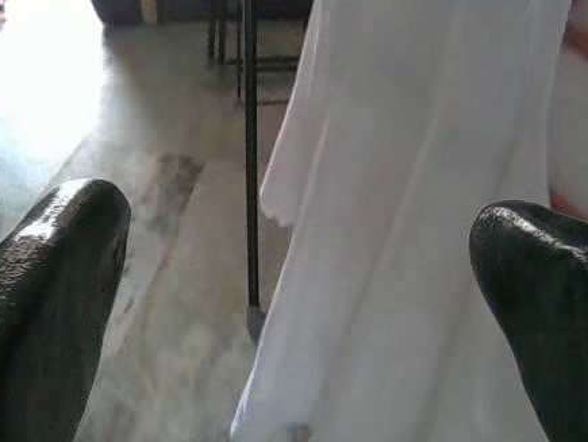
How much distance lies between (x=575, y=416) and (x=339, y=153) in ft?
1.04

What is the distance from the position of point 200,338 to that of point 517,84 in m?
0.73

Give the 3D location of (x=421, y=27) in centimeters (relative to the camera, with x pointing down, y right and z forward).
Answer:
(-10.4, 6.8, 29.2)

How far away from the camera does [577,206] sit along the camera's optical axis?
0.26 metres

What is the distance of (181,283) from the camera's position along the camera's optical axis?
95.5 cm

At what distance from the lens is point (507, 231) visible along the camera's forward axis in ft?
0.30

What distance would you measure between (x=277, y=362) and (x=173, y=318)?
386 millimetres

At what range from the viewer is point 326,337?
49.4 centimetres

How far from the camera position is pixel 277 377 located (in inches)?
22.83

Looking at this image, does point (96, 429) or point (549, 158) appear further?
point (96, 429)

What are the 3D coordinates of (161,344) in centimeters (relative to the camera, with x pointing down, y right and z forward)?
(19.5, -21.1, 87.7)

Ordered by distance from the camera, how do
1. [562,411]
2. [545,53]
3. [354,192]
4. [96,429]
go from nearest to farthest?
[562,411]
[545,53]
[354,192]
[96,429]

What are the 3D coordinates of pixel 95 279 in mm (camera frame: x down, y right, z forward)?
(9, -30, 83)

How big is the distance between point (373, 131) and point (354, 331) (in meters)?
0.17

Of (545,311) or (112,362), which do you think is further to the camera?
(112,362)

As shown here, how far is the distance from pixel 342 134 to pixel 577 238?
300 millimetres

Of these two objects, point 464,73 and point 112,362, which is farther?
point 112,362

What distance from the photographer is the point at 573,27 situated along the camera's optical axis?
232 mm

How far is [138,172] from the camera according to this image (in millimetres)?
1120

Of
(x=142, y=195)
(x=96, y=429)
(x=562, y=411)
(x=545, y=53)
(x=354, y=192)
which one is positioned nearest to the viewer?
(x=562, y=411)

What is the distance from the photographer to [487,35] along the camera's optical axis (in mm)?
263

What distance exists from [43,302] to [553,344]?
0.07m

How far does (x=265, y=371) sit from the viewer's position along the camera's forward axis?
0.59 m
